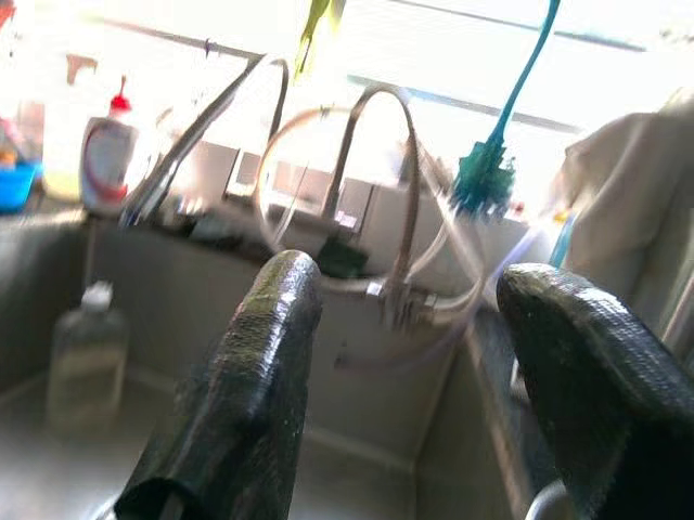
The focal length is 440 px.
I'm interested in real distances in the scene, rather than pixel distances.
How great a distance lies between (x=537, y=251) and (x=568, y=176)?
106 millimetres

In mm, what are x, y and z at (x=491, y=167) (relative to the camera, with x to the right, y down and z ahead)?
(137, -83, 407)

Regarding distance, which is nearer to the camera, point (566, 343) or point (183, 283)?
point (566, 343)

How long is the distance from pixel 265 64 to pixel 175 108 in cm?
21.6

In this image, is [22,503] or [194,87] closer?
[22,503]

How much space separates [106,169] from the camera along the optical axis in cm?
57.3

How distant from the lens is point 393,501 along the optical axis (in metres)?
0.523

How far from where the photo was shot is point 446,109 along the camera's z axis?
0.583 m

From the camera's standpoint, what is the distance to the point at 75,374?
50.4cm

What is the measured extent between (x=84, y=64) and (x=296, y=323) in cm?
68.1

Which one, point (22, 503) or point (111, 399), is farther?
point (111, 399)

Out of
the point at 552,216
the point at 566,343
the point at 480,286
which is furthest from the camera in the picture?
the point at 552,216

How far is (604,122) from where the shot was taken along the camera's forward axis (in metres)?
0.419

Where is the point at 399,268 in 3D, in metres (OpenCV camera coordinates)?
(0.050, 0.013, 0.414)

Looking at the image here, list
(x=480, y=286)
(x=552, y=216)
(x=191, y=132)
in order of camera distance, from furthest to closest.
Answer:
(x=552, y=216), (x=480, y=286), (x=191, y=132)

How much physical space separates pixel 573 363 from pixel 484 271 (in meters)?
0.402

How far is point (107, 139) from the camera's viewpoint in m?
0.565

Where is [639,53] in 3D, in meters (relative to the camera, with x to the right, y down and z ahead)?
(0.359, -0.247, 0.523)

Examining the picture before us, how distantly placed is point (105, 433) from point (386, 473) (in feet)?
1.180

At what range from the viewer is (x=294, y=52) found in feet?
1.847

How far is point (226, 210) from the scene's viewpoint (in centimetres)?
58.7

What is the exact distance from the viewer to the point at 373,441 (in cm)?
59.0

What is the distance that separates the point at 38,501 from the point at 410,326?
1.354 feet
